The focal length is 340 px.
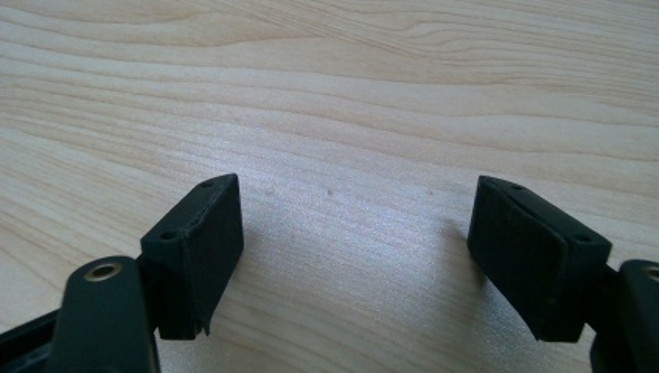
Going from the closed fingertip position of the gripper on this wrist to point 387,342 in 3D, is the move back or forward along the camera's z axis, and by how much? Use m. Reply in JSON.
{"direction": "back", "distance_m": 0.022}

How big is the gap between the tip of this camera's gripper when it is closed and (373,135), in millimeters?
28

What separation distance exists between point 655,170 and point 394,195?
0.302ft

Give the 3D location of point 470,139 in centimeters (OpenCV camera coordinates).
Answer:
(5.1, -1.7, 12.2)

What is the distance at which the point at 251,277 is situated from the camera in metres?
0.098

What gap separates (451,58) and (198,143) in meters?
0.108

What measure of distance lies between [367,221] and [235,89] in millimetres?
75

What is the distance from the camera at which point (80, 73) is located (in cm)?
13.8

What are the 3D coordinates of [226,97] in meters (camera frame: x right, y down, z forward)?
(-0.040, -0.035, 0.132)

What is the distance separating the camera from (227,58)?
0.142 m

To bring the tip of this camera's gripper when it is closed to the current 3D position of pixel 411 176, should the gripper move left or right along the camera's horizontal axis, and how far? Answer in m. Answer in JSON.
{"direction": "right", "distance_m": 0.019}

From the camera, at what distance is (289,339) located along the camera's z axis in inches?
3.56

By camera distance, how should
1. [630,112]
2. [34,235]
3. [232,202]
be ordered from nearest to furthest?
[232,202] < [34,235] < [630,112]

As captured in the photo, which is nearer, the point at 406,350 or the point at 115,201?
the point at 406,350

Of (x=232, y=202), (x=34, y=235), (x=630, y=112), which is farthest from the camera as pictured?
(x=630, y=112)

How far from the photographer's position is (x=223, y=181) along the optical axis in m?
0.083

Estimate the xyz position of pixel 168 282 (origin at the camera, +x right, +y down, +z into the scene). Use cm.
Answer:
(-2.9, 1.8, 6.2)

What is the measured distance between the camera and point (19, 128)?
12.4 centimetres

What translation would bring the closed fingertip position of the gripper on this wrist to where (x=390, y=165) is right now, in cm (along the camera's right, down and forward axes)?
(1.3, -1.4, 0.5)

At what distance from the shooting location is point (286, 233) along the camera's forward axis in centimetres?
10.5

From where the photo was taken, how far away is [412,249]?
0.103m

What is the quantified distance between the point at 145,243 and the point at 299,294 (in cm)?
4.8

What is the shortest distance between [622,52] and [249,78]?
16.0 cm

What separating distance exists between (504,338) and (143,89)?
0.151 metres

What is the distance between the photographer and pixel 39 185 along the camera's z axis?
0.370ft

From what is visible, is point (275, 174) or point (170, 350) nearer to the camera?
point (170, 350)

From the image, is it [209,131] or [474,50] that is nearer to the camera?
[209,131]
